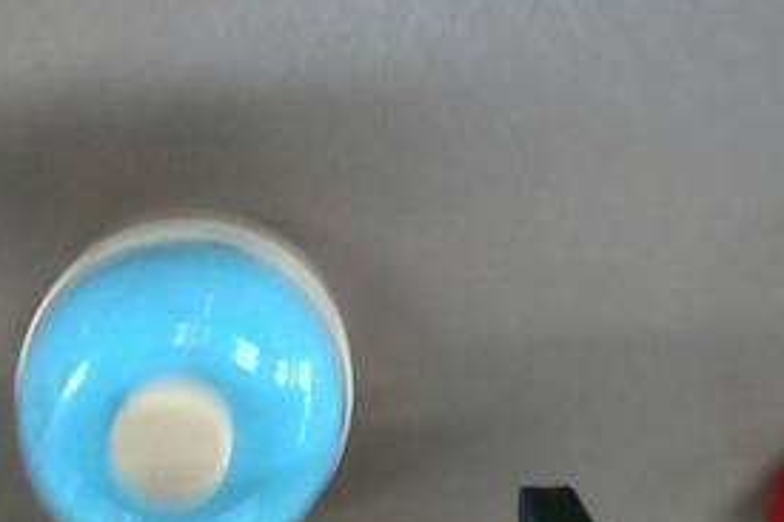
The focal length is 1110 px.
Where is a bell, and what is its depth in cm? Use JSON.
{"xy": [181, 400], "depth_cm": 18.4}
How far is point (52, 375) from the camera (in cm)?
19.4
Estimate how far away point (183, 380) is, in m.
0.186
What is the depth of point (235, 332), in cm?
19.0
